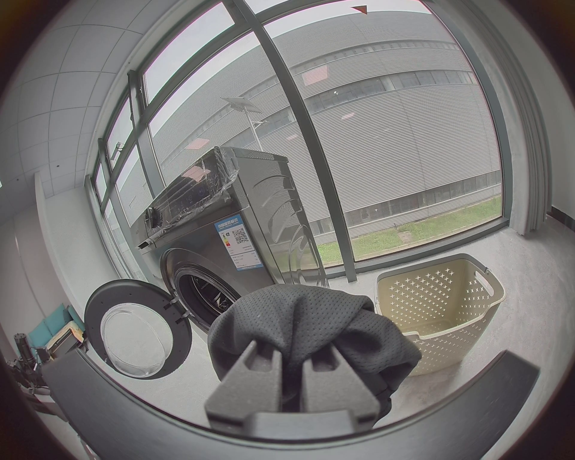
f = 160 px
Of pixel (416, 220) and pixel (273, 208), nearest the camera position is pixel (273, 208).
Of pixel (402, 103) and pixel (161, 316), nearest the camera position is pixel (161, 316).
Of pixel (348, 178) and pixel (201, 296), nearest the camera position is pixel (201, 296).
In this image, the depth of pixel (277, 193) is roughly 41.0 centimetres.
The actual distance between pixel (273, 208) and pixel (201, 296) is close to 50.3 centimetres.
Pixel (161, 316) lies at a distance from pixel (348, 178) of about 114.1 centimetres.
